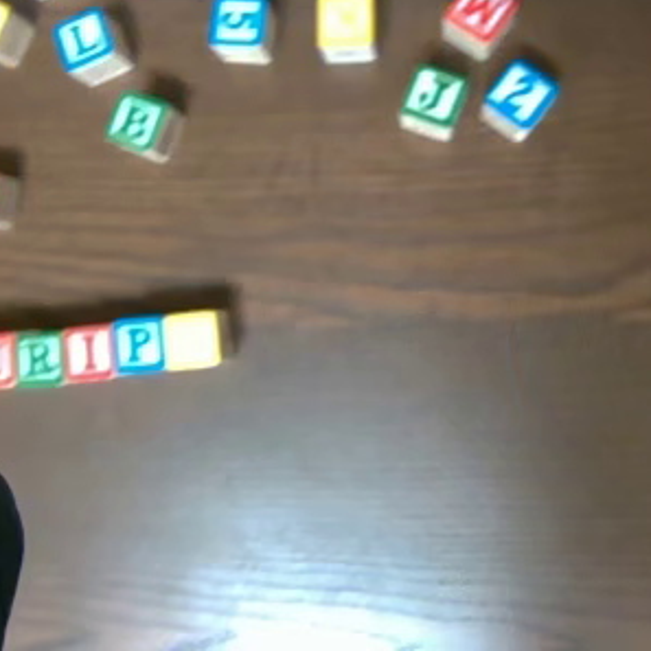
(1) check: width of the yellow cube at column 193, row 329 < 7 cm?
Solution: yes
(2) depth of the yellow cube at column 193, row 329
Solution: 39.6 cm
(3) How far is the yellow-faced cube at column 345, row 5 from where the picture was taken?
Solution: 39.9 cm
